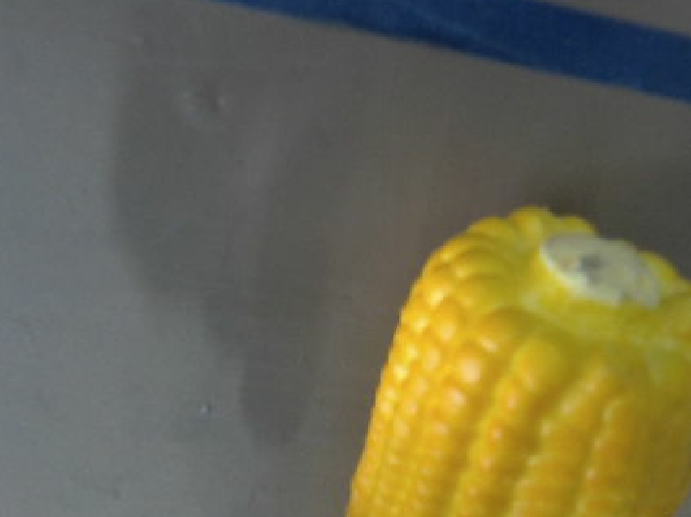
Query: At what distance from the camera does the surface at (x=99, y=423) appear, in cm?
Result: 15.5 centimeters.
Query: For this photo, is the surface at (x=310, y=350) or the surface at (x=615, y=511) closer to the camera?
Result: The surface at (x=615, y=511).
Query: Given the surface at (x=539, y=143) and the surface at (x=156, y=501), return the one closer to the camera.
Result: The surface at (x=539, y=143).
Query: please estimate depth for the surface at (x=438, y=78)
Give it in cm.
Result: 11.6 centimeters.
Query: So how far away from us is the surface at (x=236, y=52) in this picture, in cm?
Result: 11.3 centimeters.
